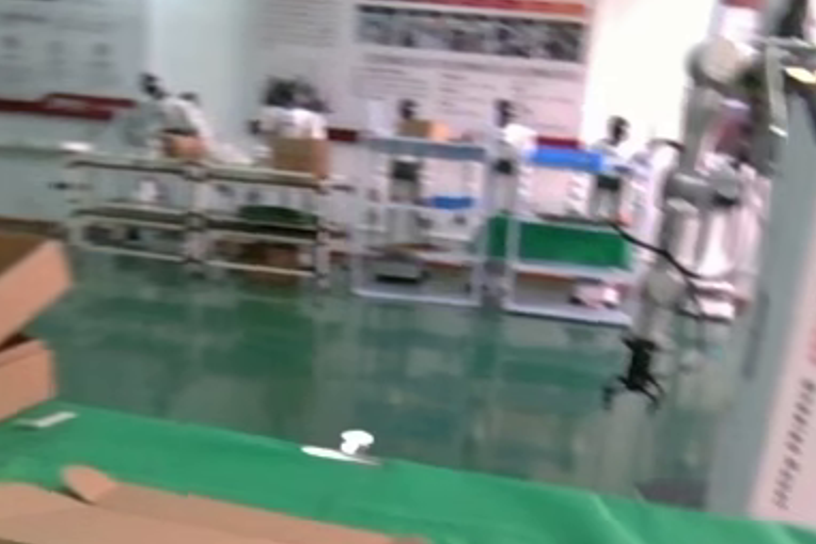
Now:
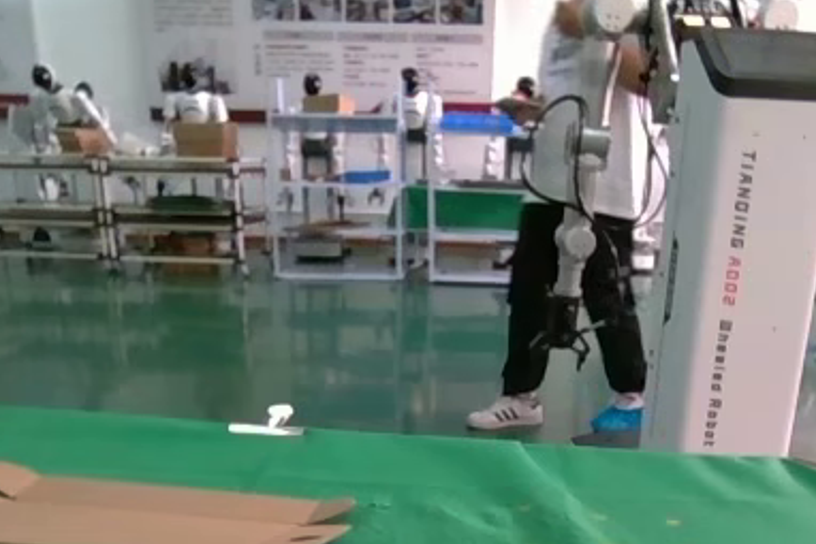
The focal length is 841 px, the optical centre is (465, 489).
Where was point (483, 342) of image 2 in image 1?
[551, 375]
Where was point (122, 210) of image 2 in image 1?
[213, 216]
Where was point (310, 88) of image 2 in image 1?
[405, 112]
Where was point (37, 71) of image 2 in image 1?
[145, 78]
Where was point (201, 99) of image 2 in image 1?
[298, 115]
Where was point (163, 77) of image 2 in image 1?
[263, 92]
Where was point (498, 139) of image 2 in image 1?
[585, 176]
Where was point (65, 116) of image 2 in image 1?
[167, 122]
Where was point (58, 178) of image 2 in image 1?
[155, 181]
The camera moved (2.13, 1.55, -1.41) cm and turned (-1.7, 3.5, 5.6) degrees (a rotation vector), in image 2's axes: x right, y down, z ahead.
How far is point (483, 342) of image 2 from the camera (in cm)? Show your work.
In image 1: (551, 375)
Lens distortion: small
Corrected for the turn = (551, 375) rotated by (1.7, -3.5, -5.6) degrees = (487, 345)
Disparity in x = 487 − 483 = 4 px, too small to triangulate
Estimated depth ≈ 388.9 cm
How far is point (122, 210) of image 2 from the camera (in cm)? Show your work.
In image 1: (213, 216)
Lens distortion: small
Corrected for the turn = (213, 216) rotated by (1.7, -3.5, -5.6) degrees = (125, 211)
Disparity in x = 125 − 122 = 3 px, too small to triangulate
Estimated depth ≈ 496.4 cm
